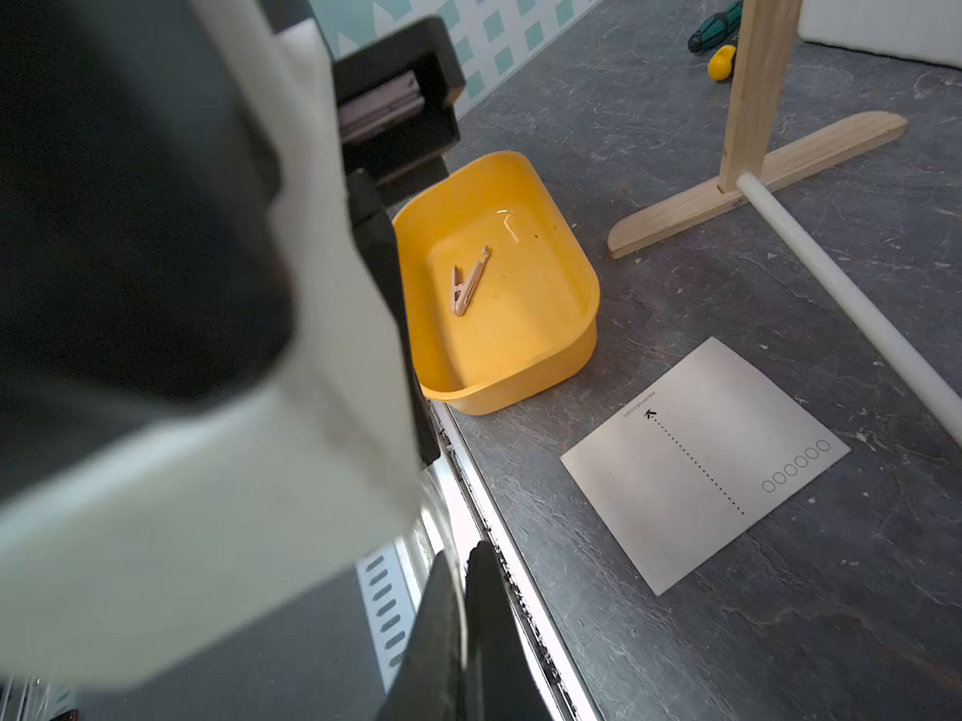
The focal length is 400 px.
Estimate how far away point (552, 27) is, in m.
0.666
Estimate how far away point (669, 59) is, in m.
0.465
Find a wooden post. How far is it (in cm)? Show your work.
Position in the image: (763, 88)
Endpoints: (731, 92), (779, 98)
Size in the image = sqrt((779 - 731)**2 + (98 - 92)**2) = 48 px
True size ~ 3.4 cm
Depth = focal length * true size / size in the image = 400 * 3.4 / 48 = 28.3 cm
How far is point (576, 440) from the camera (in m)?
0.312
